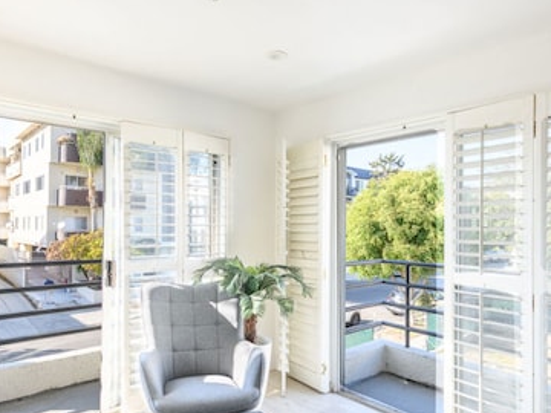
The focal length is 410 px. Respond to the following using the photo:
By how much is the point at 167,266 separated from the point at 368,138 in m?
1.86

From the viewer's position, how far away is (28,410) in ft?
9.25

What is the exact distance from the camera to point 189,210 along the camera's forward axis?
325 cm

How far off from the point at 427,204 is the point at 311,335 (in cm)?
143

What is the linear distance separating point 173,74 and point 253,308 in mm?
1772

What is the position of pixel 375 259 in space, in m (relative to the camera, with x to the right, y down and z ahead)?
(0.89, 0.50, 3.80)

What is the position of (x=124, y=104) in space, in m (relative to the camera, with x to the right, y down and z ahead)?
(-1.11, -0.73, 2.94)

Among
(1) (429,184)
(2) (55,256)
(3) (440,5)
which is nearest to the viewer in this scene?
(3) (440,5)

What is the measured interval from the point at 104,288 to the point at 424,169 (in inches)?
100

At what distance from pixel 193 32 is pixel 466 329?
7.92ft

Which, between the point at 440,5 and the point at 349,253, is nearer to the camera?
the point at 440,5

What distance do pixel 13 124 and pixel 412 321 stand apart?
4449 millimetres

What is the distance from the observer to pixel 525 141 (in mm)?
2441

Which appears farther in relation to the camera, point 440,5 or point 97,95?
point 97,95

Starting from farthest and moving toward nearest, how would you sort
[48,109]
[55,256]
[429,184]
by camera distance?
[55,256]
[429,184]
[48,109]

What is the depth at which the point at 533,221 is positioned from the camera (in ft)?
7.85

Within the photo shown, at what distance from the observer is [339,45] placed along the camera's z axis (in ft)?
8.49

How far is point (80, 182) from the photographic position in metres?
4.58

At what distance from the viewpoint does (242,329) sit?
278 centimetres

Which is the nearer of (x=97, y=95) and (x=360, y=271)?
(x=97, y=95)

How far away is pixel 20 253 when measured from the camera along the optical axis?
423cm

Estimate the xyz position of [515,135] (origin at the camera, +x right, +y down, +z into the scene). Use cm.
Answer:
(134, -39, 249)

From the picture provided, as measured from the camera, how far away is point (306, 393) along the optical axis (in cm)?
334
